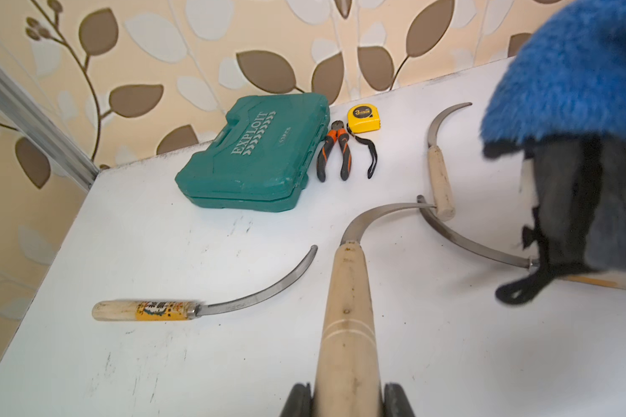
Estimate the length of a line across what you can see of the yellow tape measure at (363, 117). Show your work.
Physical size: about 5.5 cm
Endpoints: (348, 120), (378, 115)
Apparent size = sqrt((378 - 348)^2 + (120 - 115)^2) = 30 px
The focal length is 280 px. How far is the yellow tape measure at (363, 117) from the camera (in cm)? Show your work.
Depth = focal length * physical size / apparent size = 280 * 5.5 / 30 = 51.3 cm
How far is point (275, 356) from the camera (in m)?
0.303
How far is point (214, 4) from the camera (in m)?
0.472
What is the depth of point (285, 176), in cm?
39.5
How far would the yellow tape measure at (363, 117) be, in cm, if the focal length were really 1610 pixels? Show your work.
Depth = focal length * physical size / apparent size = 1610 * 5.5 / 30 = 295.2 cm
